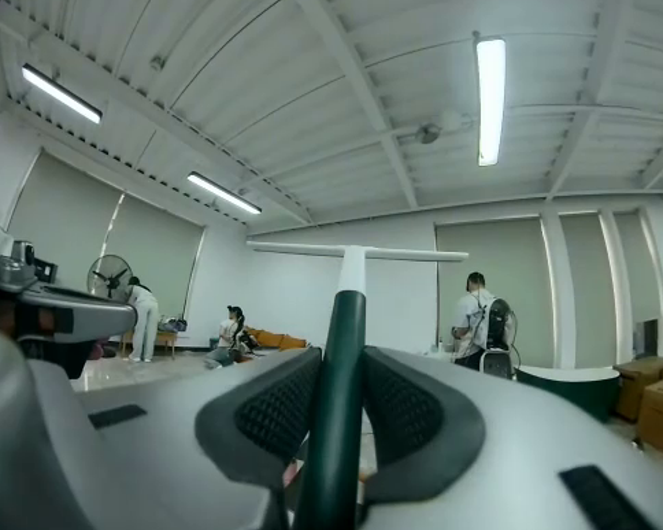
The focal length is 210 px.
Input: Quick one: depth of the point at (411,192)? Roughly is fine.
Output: 8 feet
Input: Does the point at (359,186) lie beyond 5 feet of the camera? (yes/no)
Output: Yes
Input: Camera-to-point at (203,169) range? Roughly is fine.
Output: 9 feet
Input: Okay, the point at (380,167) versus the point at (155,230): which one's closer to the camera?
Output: The point at (380,167)
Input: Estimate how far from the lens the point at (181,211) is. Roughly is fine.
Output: 12 feet
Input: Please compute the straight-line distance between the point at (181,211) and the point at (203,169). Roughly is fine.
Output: 5 feet
